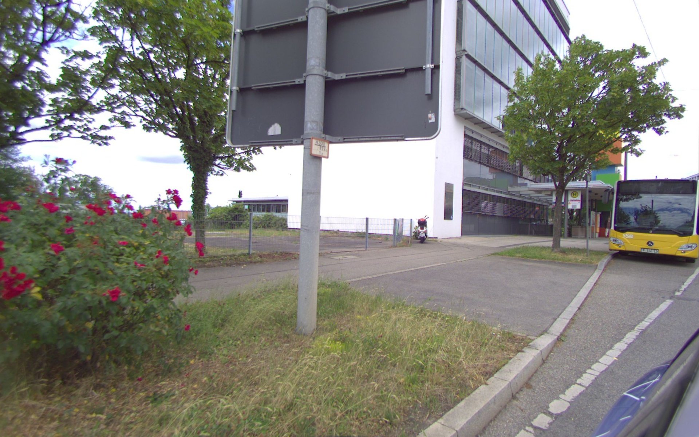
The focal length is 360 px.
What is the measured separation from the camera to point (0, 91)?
5977mm

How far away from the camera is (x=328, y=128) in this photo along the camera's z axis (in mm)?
4343

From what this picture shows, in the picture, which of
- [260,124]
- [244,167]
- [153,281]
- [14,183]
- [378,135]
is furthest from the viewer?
[14,183]

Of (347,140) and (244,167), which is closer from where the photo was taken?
(347,140)

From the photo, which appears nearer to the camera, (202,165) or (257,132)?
(257,132)

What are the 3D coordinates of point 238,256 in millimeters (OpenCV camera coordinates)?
(-2773, 1050, 9425)

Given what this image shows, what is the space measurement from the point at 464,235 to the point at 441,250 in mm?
8295

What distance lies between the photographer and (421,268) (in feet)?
30.6

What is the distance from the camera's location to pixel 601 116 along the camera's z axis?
1186 cm

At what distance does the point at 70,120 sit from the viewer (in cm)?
783

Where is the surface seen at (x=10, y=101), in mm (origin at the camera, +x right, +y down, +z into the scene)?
(-6132, -1991, 6619)

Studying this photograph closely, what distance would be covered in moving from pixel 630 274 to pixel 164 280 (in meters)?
11.5

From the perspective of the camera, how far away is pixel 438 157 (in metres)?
19.3

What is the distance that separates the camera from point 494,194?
24.9 metres

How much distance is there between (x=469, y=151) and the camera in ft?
71.4

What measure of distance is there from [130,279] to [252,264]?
9.09 ft

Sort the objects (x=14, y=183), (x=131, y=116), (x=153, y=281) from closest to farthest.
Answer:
(x=153, y=281), (x=131, y=116), (x=14, y=183)

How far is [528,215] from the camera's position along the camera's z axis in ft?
98.8

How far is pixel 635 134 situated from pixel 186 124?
15457 millimetres

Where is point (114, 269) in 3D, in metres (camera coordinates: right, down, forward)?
(-1.81, 0.42, 2.84)

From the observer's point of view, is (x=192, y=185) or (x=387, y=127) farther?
(x=192, y=185)

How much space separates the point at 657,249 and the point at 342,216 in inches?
635

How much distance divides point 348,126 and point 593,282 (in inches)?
289
